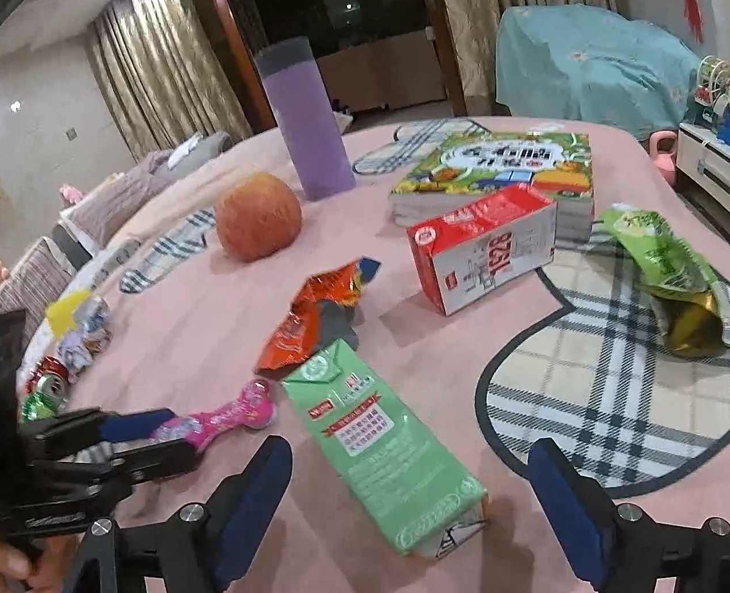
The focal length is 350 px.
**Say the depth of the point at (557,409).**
around 13.4 centimeters

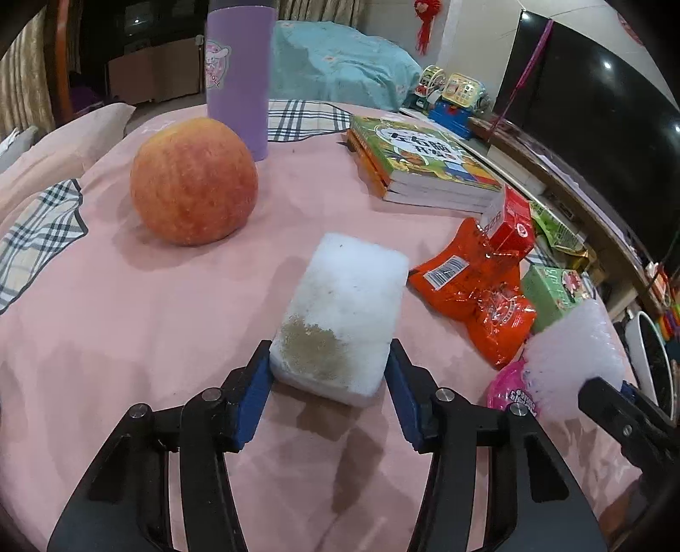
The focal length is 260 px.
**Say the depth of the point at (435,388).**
around 7.9 centimeters

